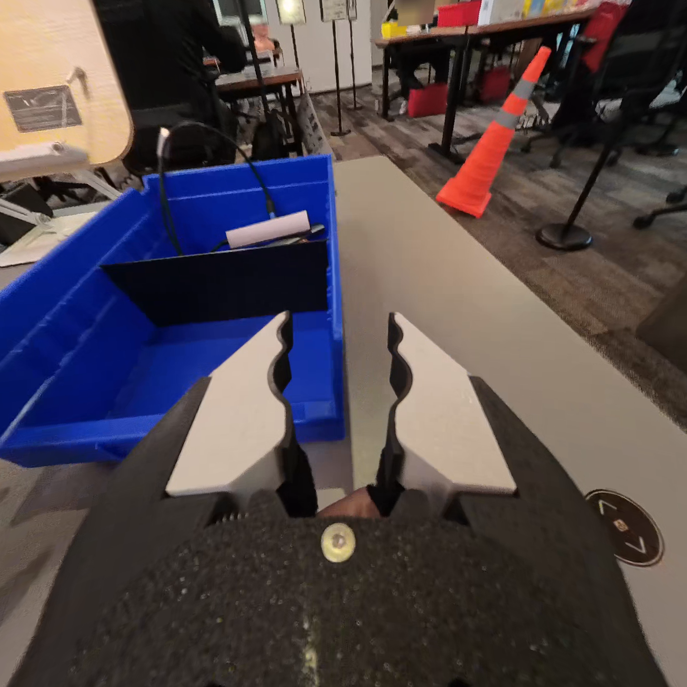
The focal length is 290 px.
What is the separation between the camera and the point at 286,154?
1928mm

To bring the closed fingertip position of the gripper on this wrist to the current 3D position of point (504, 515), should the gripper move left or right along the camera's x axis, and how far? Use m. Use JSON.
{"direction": "right", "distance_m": 0.032}

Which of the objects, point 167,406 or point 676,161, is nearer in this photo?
point 167,406

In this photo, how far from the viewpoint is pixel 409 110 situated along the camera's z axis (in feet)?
11.786

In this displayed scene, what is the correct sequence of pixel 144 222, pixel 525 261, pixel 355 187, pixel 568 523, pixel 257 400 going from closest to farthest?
pixel 568 523 < pixel 257 400 < pixel 144 222 < pixel 355 187 < pixel 525 261

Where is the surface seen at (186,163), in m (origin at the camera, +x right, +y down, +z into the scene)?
(-0.866, -0.993, 1.588)

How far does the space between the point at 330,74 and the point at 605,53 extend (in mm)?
4755

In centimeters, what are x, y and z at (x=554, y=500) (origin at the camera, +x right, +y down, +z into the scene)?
(4.3, 3.2, 5.9)

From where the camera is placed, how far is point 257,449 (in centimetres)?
6.9

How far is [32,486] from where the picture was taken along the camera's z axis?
20.0 cm

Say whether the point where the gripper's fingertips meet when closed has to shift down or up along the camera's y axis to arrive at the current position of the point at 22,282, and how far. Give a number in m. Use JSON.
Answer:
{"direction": "up", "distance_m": 0.024}

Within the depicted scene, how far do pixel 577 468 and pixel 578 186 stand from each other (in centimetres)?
246.7

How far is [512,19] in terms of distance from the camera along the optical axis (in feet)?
5.883

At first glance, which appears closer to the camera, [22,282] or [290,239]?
[22,282]

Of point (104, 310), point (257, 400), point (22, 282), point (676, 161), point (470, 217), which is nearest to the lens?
point (257, 400)

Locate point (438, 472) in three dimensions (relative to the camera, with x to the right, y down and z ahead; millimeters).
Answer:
(21, 29, 64)

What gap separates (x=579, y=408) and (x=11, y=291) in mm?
377

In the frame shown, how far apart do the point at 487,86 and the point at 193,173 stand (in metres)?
4.881

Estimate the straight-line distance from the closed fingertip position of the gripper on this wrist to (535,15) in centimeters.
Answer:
290.5

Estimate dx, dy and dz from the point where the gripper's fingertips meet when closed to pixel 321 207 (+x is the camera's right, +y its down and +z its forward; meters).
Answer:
(-0.025, -0.145, 0.188)

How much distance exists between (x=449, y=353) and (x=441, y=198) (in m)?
1.870

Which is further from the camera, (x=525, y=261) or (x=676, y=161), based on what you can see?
(x=676, y=161)

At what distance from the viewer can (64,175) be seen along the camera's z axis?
2.972 metres

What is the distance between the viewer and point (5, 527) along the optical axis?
18.3 cm

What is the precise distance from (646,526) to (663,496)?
0.075ft

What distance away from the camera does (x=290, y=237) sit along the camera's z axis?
0.332 m

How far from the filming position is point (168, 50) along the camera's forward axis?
1.211 meters
